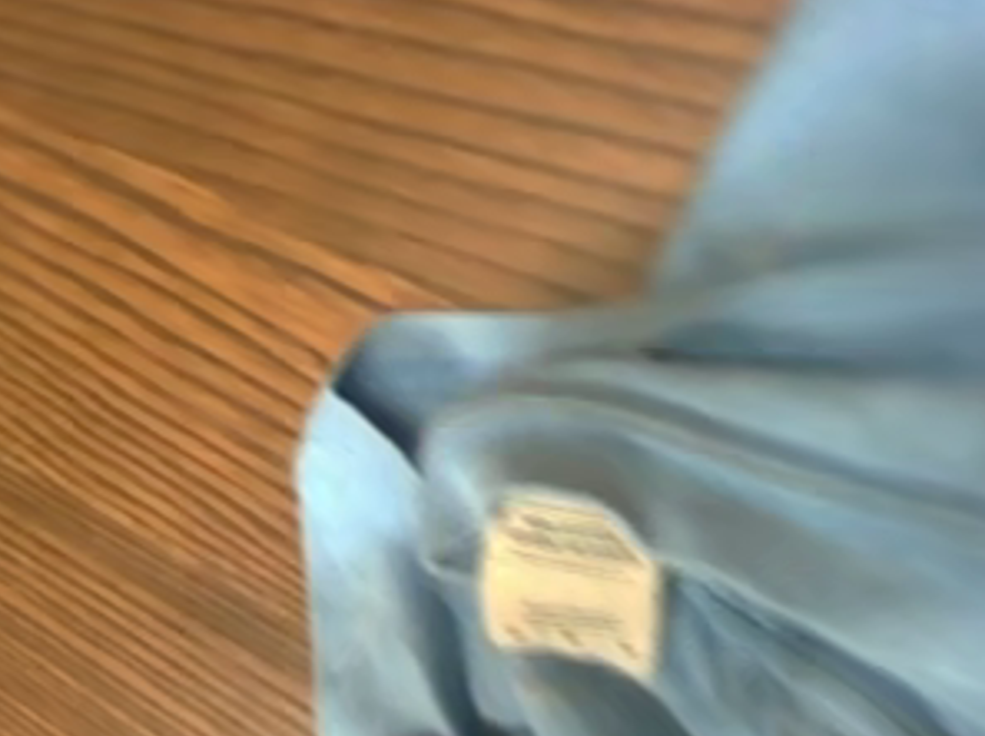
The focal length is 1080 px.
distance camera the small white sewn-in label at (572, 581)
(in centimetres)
16.4 centimetres
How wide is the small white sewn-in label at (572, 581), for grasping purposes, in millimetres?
27 millimetres
